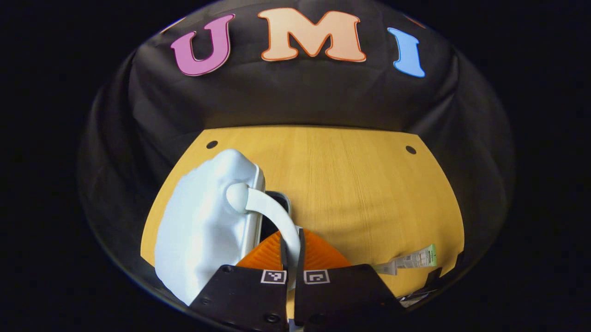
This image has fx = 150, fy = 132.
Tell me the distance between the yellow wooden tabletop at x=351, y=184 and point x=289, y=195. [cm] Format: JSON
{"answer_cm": 17.9}
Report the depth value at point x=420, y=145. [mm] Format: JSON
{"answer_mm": 521}
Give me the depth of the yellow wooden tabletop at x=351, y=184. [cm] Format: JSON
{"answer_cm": 40.2}
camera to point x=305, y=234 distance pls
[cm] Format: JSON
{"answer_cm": 12.4}
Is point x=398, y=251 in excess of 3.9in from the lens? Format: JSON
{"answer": true}
